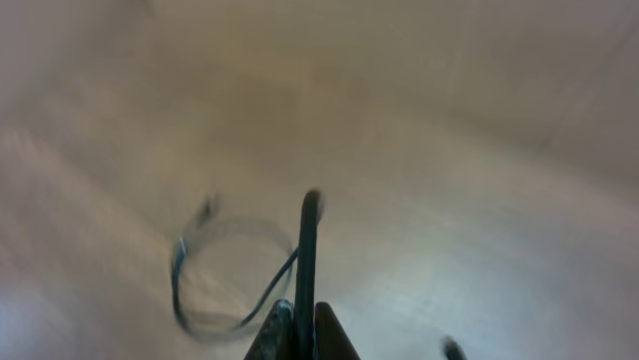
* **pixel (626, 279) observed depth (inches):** 17.0
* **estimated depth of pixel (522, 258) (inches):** 18.1
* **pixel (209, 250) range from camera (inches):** 20.8
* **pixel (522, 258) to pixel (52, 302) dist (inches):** 26.3
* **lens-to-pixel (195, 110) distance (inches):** 26.4
